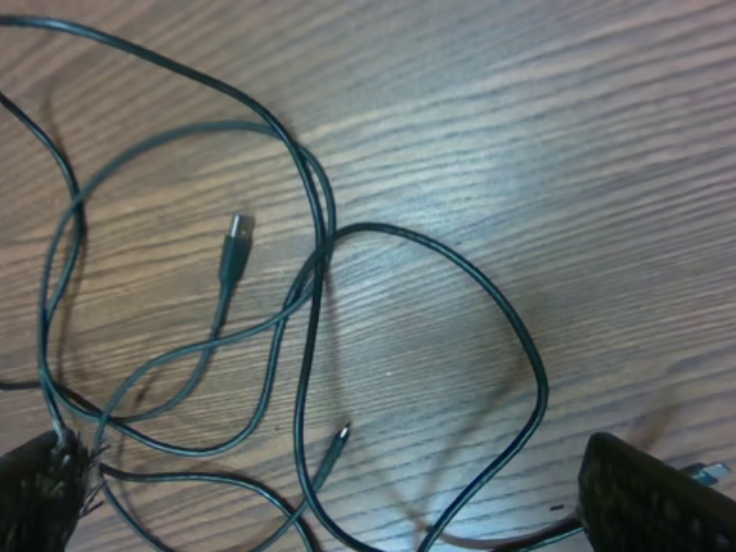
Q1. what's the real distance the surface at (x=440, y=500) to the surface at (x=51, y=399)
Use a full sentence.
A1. The 3D distance between the surface at (x=440, y=500) and the surface at (x=51, y=399) comes to 254 millimetres.

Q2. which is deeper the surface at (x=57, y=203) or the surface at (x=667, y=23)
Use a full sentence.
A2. Ranking the surface at (x=57, y=203) and the surface at (x=667, y=23) by depth, the farther comes out as the surface at (x=57, y=203).

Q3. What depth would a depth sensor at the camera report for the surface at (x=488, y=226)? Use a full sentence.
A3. Relative to the camera, the surface at (x=488, y=226) sits at a depth of 261 millimetres.

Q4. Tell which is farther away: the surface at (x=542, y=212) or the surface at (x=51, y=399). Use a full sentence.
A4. Seen from the camera, of the surface at (x=542, y=212) and the surface at (x=51, y=399) the further one is the surface at (x=51, y=399).

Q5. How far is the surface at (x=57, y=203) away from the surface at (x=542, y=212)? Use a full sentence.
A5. The surface at (x=57, y=203) and the surface at (x=542, y=212) sit about 295 millimetres from each other.

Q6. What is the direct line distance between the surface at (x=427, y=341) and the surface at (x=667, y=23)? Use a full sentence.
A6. Measured in 3D, the distance from the surface at (x=427, y=341) to the surface at (x=667, y=23) is 192 millimetres.

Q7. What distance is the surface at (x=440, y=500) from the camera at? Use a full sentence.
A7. The camera is separated from the surface at (x=440, y=500) by 275 millimetres.

